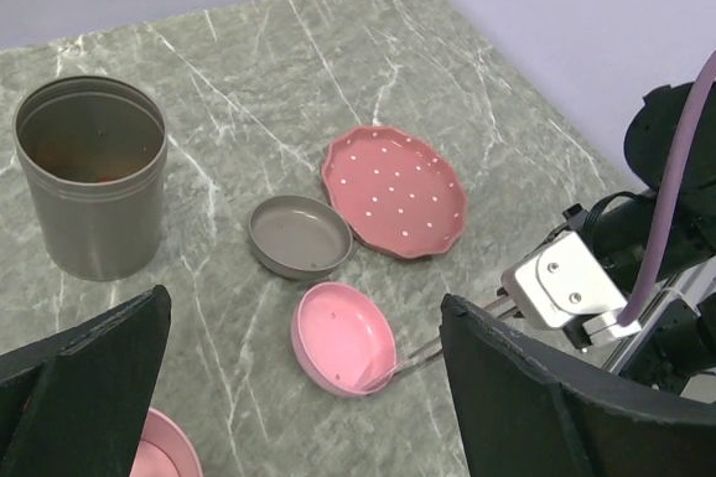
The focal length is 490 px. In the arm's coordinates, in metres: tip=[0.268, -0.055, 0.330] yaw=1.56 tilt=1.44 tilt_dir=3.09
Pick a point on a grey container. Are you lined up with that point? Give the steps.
Grey container: pixel (89, 131)
Going straight down, the gripper lands at: (206, 455)
Offset right in the image ≈ -0.143 m
Offset up in the image ≈ 0.235 m
Image right, in the arm's axes = (cos(yaw), sin(yaw)) = (cos(1.56), sin(1.56)) = (0.011, 1.000)
Image up, in the arm's axes = (-sin(yaw), cos(yaw)) = (-1.000, 0.011)
Move = offset right * image right + offset up * image up = -0.143 * (0.011, 1.000) + 0.235 * (-1.000, 0.011) = (-0.237, -0.140) m
Target = tip + move = (0.268, -0.055) + (-0.237, -0.140) = (0.031, -0.195) m
Distance to move = sqrt((-0.237)^2 + (-0.140)^2) = 0.275 m
Lined up (within 0.02 m)? 0.275 >= 0.02, so no
